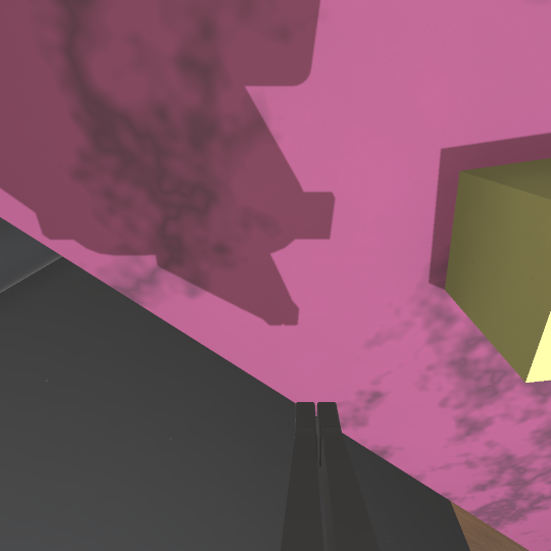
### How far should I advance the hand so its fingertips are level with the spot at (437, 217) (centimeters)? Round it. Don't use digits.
Four centimetres

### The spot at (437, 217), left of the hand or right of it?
Right

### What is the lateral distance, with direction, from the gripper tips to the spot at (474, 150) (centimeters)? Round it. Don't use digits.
Right six centimetres

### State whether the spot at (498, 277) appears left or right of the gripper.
Right

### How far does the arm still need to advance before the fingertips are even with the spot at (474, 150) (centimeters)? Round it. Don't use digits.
Three centimetres

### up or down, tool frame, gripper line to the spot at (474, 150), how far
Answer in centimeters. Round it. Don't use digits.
Up nine centimetres

